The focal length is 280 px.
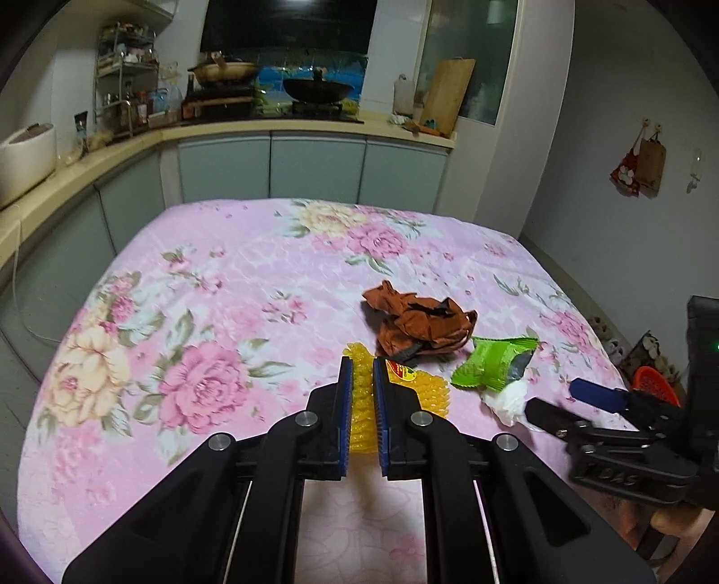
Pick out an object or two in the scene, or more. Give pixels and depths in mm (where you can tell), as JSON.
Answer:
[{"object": "yellow foam net sleeve", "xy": [432, 393]}, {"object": "brown bag", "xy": [423, 324], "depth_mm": 202}]

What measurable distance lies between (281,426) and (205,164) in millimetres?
1073

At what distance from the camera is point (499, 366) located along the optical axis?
0.181 m

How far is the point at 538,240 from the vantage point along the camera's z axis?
6.769 ft

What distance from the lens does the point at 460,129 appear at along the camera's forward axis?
94.8cm

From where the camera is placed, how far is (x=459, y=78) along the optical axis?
83.8cm

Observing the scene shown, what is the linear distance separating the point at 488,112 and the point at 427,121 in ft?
1.219

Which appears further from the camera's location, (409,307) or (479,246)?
(479,246)

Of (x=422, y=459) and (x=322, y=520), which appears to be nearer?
(x=422, y=459)

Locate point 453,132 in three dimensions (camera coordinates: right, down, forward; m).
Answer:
(0.408, -0.715, 0.993)

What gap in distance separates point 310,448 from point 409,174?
118.3cm

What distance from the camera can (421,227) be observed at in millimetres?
412

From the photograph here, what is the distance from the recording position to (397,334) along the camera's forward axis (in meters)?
0.215

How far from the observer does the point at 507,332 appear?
0.269m

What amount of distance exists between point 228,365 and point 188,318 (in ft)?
0.216

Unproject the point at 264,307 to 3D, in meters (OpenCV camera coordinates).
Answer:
(-0.087, 0.008, 0.245)

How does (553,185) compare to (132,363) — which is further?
(553,185)

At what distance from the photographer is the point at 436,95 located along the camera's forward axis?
100.6cm
